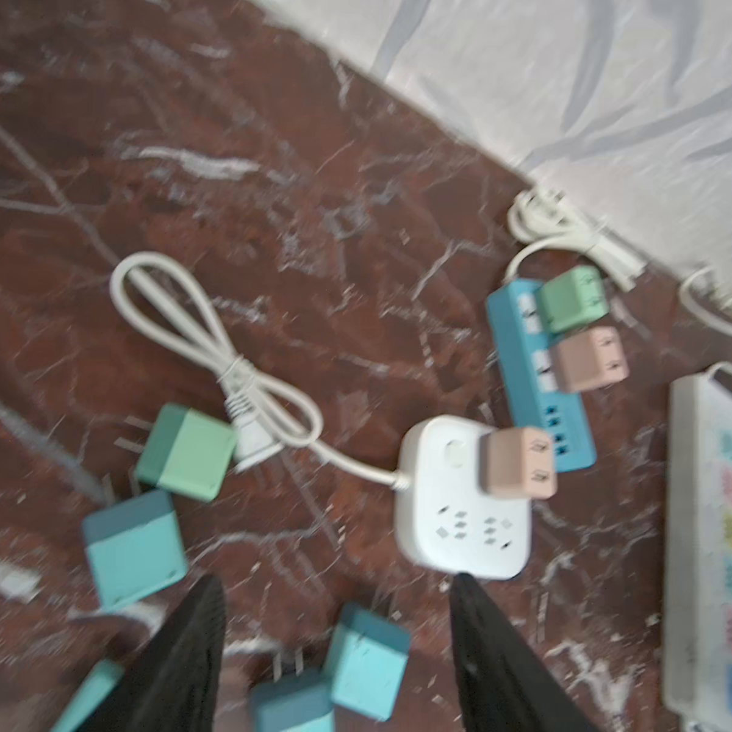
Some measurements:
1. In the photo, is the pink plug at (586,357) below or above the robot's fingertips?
above
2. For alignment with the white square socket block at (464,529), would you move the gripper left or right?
right
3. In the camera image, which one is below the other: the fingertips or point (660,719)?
point (660,719)
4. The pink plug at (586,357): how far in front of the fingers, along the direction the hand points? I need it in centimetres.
23.2 centimetres
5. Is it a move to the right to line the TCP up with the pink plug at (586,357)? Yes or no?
yes
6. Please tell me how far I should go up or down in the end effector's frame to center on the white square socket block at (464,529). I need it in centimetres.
down: 13.5 centimetres
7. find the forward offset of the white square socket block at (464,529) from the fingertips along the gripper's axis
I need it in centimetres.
14.3 centimetres
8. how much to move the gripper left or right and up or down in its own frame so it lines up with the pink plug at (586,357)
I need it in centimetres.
right: 20.2 centimetres / down: 5.5 centimetres
